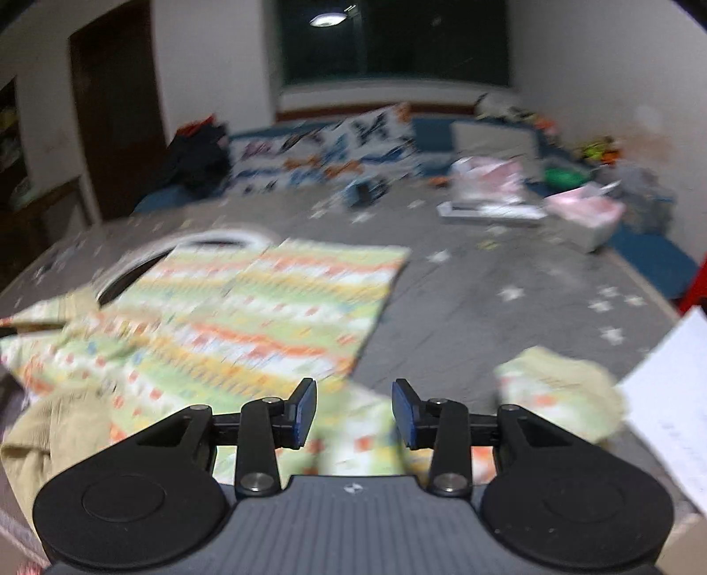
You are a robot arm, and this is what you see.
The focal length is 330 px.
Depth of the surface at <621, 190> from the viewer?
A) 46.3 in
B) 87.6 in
A

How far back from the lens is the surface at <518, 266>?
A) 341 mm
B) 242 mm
A

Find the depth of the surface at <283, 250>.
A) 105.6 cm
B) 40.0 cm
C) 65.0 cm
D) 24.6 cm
B

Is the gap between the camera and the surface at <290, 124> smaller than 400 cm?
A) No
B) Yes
B

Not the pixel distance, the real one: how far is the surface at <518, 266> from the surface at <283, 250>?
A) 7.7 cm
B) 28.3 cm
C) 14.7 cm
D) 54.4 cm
B

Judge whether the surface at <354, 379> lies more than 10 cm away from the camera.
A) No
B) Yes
B

